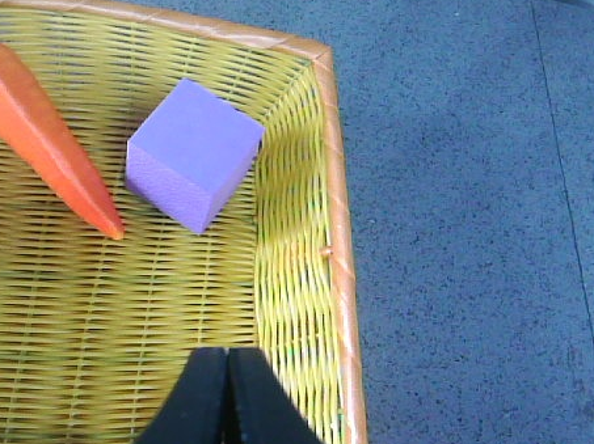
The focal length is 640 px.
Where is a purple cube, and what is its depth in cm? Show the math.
Pixel: (192, 153)
Edge pixels: (155, 205), (224, 101)
Span in pixels = √((224 - 155)² + (205 - 101)²) = 125 px
Physical span ≈ 7.7 cm
Distance from the camera = focal length × physical span / span in pixels = 640 × 7.7 / 125 = 39.4 cm
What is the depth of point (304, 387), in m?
0.36
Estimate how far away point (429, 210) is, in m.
0.48
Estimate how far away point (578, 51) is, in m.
0.58
